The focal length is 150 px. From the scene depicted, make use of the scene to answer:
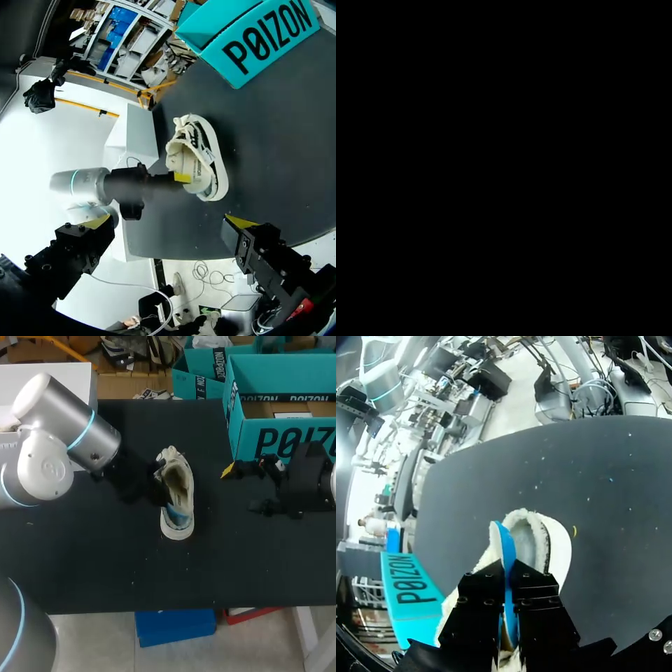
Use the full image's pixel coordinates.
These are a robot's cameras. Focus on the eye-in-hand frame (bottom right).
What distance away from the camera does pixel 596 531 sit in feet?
0.43

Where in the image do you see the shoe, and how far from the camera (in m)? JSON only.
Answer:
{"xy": [537, 539], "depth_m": 0.122}

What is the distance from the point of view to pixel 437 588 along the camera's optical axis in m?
0.33

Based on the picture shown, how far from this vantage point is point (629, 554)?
101mm

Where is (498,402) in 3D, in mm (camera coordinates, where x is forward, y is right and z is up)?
(1696, -80, 1395)

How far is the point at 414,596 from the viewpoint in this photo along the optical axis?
255 millimetres

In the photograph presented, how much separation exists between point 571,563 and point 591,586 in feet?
0.12

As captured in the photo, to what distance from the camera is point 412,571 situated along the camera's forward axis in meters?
0.38

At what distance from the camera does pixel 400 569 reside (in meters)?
0.36

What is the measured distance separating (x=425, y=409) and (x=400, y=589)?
11.507 ft

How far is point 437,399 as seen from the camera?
145.9 cm

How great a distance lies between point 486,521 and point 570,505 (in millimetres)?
140

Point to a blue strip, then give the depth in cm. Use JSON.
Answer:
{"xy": [505, 545], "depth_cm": 11.1}

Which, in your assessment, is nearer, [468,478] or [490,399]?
[468,478]

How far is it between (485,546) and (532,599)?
0.17 m

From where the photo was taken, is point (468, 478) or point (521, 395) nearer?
point (468, 478)

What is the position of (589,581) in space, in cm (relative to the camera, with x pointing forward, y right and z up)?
(12.2, 9.1, -8.2)

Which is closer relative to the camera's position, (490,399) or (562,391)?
(562,391)

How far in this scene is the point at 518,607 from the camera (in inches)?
2.44
